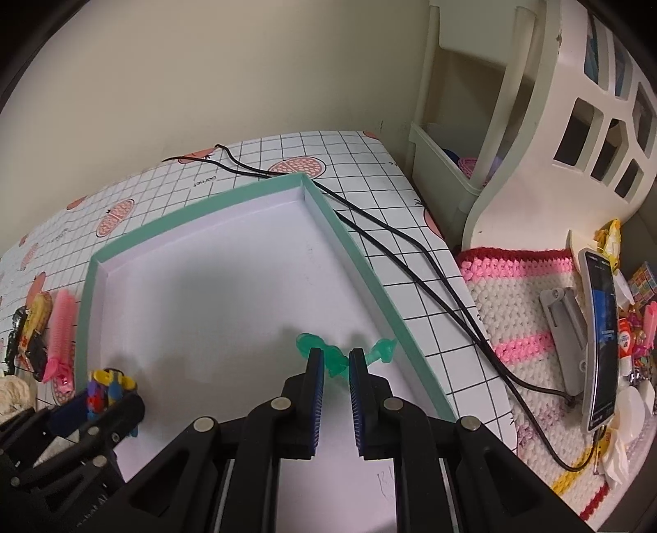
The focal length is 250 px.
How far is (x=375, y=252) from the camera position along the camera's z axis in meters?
0.20

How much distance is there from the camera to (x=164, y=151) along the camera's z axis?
32.6 cm

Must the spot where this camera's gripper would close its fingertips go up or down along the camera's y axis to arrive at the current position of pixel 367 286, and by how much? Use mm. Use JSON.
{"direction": "up", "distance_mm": 39}

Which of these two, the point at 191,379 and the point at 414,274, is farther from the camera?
the point at 414,274

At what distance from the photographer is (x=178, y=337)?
156 millimetres

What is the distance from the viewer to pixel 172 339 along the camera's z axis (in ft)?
0.51

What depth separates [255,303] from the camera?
173 mm

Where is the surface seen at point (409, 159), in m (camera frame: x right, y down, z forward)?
(0.142, -0.241, 0.409)

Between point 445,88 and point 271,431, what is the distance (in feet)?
1.63

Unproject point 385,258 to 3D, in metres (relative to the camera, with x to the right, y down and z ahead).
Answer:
(0.042, -0.025, 0.200)

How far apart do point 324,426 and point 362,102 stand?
0.44 metres

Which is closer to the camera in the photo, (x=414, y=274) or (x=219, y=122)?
(x=414, y=274)

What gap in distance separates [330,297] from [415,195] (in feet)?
0.52

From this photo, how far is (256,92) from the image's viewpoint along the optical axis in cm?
29.3

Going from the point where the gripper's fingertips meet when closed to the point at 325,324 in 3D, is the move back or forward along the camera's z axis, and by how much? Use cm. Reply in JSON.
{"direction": "forward", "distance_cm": 3.7}

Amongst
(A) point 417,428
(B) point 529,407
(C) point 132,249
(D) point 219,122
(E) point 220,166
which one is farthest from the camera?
(D) point 219,122

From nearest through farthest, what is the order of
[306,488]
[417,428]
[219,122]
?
[417,428] < [306,488] < [219,122]

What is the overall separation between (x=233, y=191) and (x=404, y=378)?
0.661ft

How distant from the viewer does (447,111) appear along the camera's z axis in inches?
13.30

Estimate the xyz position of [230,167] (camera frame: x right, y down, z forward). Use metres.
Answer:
(-0.131, -0.156, 0.278)

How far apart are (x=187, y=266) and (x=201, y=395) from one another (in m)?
0.11

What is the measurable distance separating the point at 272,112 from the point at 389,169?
0.23 metres

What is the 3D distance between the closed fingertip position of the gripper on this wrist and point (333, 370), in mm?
9

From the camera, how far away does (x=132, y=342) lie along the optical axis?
150mm

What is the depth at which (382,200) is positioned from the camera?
240mm

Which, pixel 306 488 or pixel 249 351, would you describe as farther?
pixel 249 351

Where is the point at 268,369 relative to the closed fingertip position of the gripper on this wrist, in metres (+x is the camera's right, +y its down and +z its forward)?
(-0.041, 0.013, 0.019)
